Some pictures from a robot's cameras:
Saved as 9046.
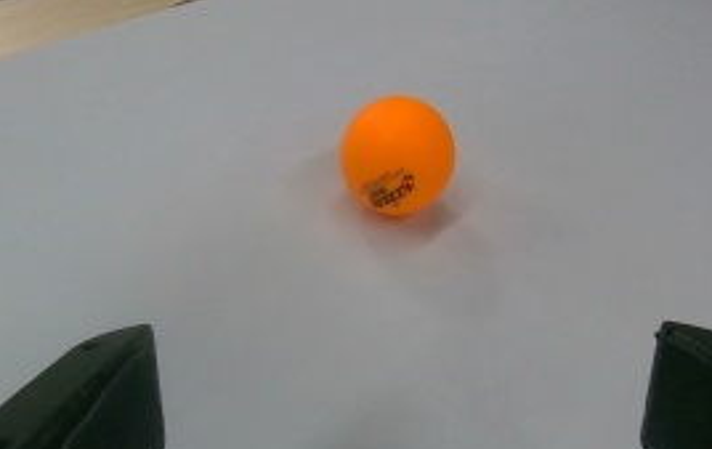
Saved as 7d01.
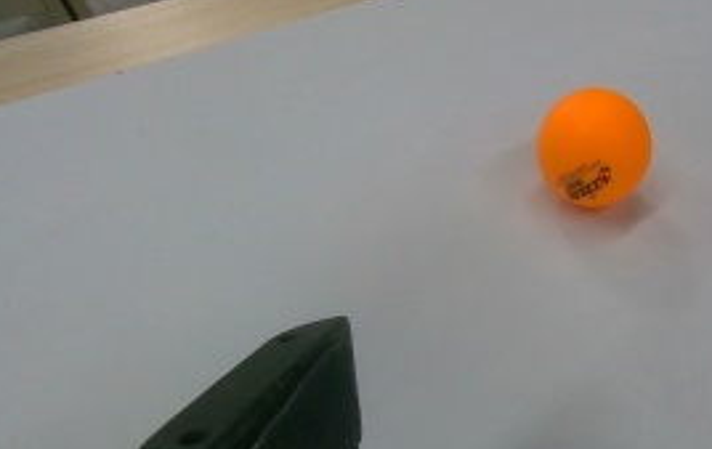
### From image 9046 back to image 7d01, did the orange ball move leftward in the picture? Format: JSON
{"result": "no"}

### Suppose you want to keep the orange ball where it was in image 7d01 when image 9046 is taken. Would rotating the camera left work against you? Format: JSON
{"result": "no"}

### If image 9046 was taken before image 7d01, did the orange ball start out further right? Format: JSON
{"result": "no"}

